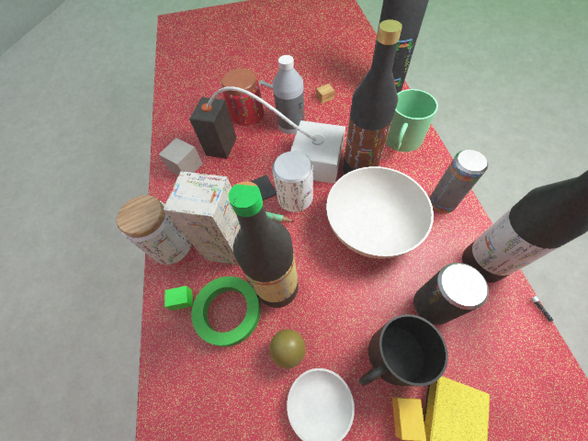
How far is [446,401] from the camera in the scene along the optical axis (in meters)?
0.409

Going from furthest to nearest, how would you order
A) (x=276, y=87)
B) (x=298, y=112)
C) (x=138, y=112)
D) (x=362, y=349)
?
1. (x=138, y=112)
2. (x=298, y=112)
3. (x=276, y=87)
4. (x=362, y=349)

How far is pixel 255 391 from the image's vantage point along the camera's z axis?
1.511ft

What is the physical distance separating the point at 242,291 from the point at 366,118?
36.3cm

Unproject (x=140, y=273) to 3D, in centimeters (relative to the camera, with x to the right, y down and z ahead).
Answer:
(-67.5, 23.2, 129.4)

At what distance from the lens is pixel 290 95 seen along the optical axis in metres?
0.626

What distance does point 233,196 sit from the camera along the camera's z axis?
0.908ft

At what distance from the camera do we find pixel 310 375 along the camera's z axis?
17.91 inches

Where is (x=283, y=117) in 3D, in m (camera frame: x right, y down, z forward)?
(-0.020, -0.194, 0.553)

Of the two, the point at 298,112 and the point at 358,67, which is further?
the point at 358,67

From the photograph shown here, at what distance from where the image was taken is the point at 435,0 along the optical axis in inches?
88.12

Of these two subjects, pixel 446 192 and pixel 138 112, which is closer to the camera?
pixel 446 192

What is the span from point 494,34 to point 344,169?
2160 millimetres

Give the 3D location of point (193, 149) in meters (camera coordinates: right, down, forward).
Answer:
(-0.220, -0.156, 0.645)

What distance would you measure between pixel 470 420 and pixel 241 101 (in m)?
0.708

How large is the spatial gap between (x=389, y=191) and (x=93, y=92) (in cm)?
215.9

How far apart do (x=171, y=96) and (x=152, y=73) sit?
147.7cm

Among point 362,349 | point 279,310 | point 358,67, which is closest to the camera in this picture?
point 362,349

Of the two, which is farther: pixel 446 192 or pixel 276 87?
pixel 276 87

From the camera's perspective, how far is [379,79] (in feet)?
1.474

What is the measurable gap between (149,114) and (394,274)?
1806mm

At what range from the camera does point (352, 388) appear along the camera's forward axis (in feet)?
1.495

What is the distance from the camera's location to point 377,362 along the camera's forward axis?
1.401 feet
